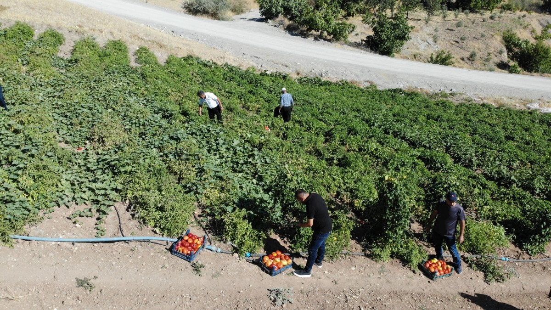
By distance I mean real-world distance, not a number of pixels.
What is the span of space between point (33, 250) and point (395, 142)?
39.4ft

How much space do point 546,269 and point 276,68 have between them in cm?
1976

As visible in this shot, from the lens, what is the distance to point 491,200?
10.0 m

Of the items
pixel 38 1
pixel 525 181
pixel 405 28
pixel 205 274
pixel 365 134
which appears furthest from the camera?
pixel 405 28

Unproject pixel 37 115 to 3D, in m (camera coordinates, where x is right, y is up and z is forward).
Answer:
(-7.32, 1.20, 10.80)

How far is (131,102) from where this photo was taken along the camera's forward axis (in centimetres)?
1346

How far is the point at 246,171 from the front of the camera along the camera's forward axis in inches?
380

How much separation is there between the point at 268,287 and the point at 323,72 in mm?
20688

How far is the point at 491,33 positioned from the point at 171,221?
48.7 m

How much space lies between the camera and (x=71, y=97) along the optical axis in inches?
514

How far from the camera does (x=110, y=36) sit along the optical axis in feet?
76.2

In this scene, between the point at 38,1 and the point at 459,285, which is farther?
the point at 38,1

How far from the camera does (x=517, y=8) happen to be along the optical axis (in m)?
52.9

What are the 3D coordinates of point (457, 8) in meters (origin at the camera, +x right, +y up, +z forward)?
(26.44, 21.20, 50.91)

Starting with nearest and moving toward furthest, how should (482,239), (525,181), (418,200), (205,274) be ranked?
(205,274), (482,239), (418,200), (525,181)

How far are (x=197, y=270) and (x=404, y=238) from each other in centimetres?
446

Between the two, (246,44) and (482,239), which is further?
(246,44)

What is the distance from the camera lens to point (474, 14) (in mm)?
49938

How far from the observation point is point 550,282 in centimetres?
768

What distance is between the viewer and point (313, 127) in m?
14.3

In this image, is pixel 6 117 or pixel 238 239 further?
pixel 6 117

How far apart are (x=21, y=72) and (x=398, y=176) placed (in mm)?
15938

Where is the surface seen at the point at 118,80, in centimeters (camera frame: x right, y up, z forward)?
(-710, 336, 1583)
